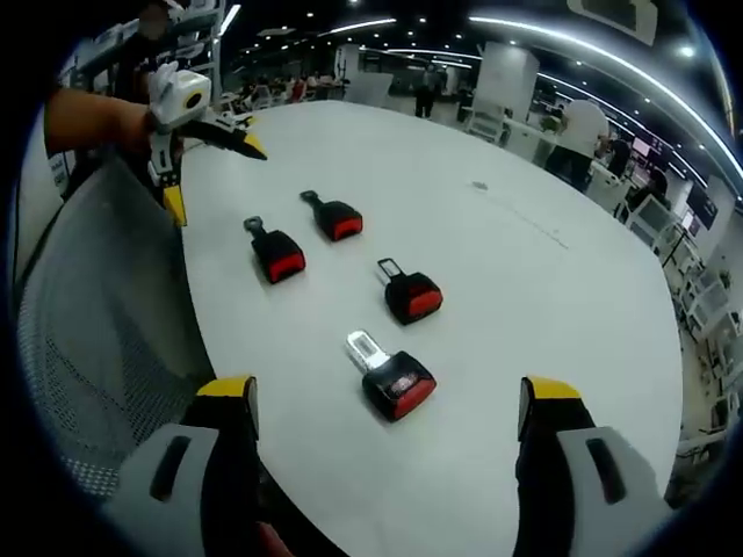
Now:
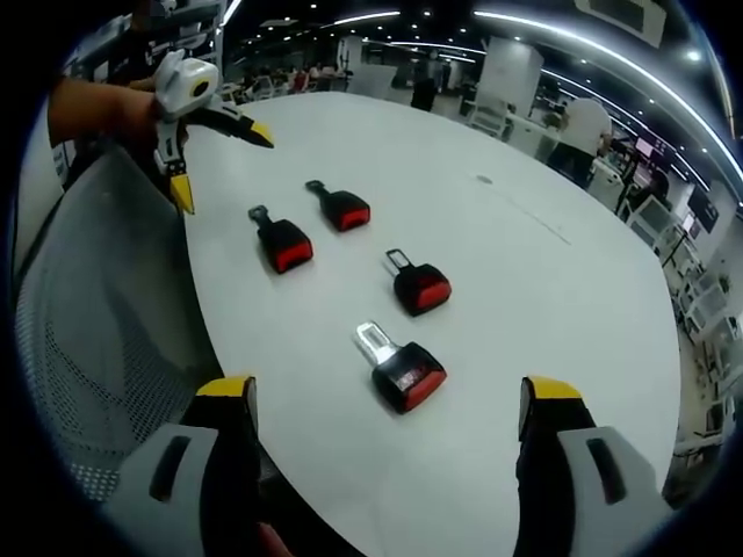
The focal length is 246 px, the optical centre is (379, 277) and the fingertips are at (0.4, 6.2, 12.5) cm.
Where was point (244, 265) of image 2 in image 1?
[239, 275]
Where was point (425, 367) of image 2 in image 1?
[415, 376]
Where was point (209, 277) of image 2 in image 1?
[205, 288]
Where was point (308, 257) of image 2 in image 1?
[300, 267]
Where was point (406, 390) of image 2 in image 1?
[395, 398]
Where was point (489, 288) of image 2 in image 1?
[482, 294]
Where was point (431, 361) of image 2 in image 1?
[420, 370]
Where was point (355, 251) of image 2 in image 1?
[348, 260]
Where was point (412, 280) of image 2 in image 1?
[403, 288]
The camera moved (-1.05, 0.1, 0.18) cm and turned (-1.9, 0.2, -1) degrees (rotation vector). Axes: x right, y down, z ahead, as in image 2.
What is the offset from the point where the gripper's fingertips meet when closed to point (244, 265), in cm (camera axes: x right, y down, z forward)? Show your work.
Match in image 1: (239, 275)
Lens distortion: too large to triangulate
Estimated depth ≈ 27.8 cm
Right of the camera ≈ -17.1 cm
Down from the camera ≈ -1.6 cm
From the fingertips = (right, down, depth) - fingertips = (-17.1, -1.6, 27.8) - (0.4, 6.2, 12.5) = (-17.5, -7.8, 15.3) cm
Between the fingers? no
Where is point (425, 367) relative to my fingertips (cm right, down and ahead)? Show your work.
Match in image 1: (415, 376)
Lens distortion: small
Without the rotation = (415, 376) rotated by (1.9, -0.2, 1) degrees = (412, 367)
Parallax in x = 412 - 425 = -13 px
Pixels from centre = 412 - 379 = 33 px
Depth = (focal length · move right - pixels from centre · move ahead) / parallax = (246 · (-1.05) - 33 · 0.18) / (-13) = (-258.3 - 5.94) / (-13) = -264.24 / (-13) = 20.3 cm
Right of the camera ≈ 4.0 cm
Down from the camera ≈ 7.8 cm
From the fingertips = (right, down, depth) - fingertips = (4.0, 7.8, 20.3) - (0.4, 6.2, 12.5) = (3.6, 1.6, 7.8) cm
Between the fingers? no
